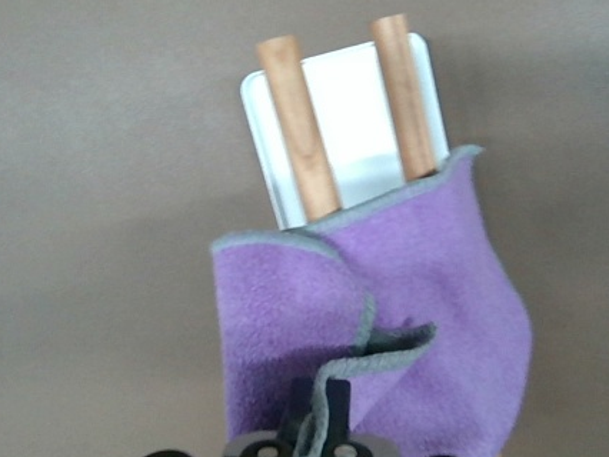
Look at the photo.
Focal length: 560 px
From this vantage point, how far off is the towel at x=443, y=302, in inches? about 8.0 inches
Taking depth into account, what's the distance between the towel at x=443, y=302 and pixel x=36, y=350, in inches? about 10.9 inches
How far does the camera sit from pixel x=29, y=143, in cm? about 33.5 centimeters
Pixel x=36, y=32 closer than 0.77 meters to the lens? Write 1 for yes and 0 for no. 1
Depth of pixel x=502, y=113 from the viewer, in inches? about 12.3 inches
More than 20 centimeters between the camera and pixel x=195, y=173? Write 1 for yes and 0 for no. 1
